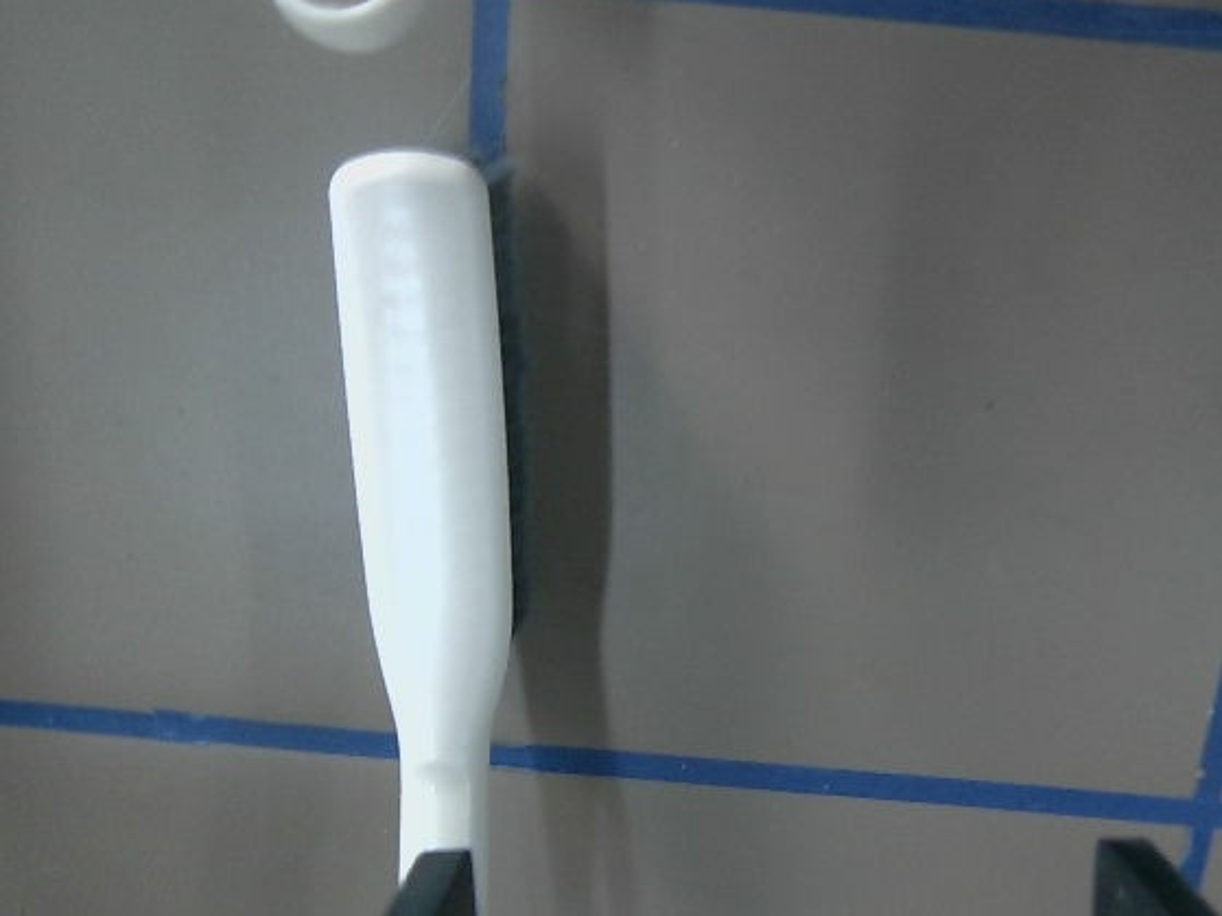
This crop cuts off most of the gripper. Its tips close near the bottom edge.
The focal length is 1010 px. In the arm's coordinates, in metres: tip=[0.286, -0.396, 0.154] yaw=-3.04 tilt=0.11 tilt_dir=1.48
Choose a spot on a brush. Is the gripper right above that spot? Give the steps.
Brush: pixel (429, 460)
Spot straight below the gripper: (754, 584)
Gap right in the image ≈ -0.081 m
Gap up in the image ≈ 0.052 m
Image right, in the arm's axes = (cos(yaw), sin(yaw)) = (cos(-3.04), sin(-3.04)) = (-0.995, -0.101)
Image up, in the arm's axes = (-sin(yaw), cos(yaw)) = (0.101, -0.995)
Move = gap right * image right + gap up * image up = -0.081 * (-0.995, -0.101) + 0.052 * (0.101, -0.995) = (0.086, -0.044) m
New position = tip + move = (0.286, -0.396) + (0.086, -0.044) = (0.372, -0.440) m
Distance to move = sqrt(0.086^2 + (-0.044)^2) = 0.097 m
Lined up (within 0.02 m)? 0.097 >= 0.02, so no
